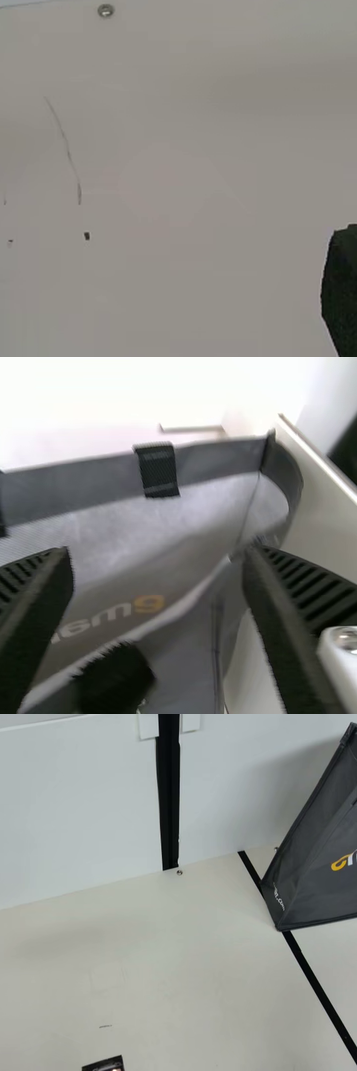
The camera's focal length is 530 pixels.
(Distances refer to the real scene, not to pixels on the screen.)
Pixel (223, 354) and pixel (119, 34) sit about 28.7 cm from each other.
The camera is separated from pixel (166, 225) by 41.1 cm.
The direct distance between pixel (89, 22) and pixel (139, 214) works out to 18.9 cm.
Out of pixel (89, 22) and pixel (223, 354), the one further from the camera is pixel (89, 22).
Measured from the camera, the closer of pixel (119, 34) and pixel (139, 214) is pixel (139, 214).
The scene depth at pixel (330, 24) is 49.0 cm.
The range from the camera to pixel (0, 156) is 42.8 cm.
